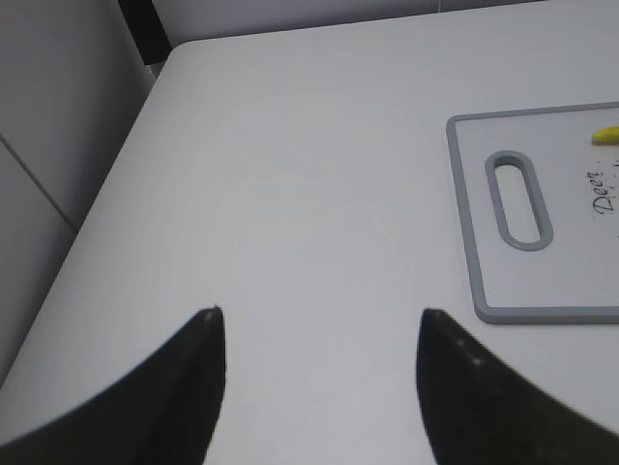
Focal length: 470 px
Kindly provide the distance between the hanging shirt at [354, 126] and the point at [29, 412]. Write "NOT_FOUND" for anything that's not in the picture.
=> NOT_FOUND
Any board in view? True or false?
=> True
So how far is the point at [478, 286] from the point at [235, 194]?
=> 9.8 inches
